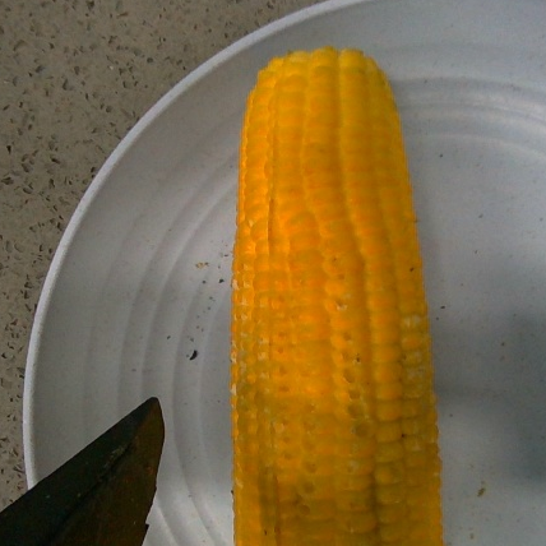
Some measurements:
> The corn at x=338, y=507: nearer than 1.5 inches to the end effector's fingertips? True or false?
true
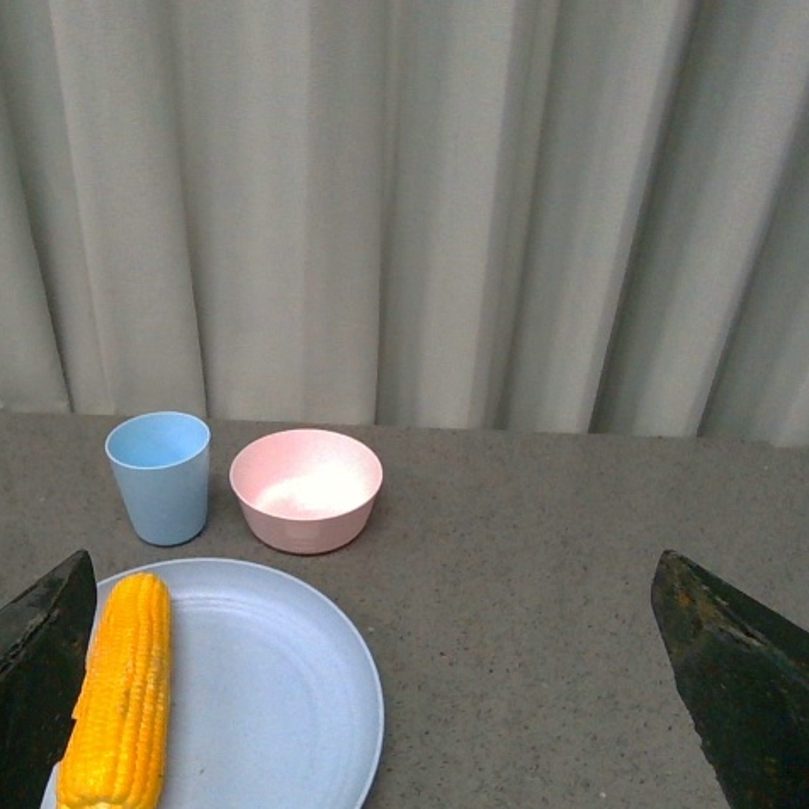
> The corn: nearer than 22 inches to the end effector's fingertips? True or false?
true
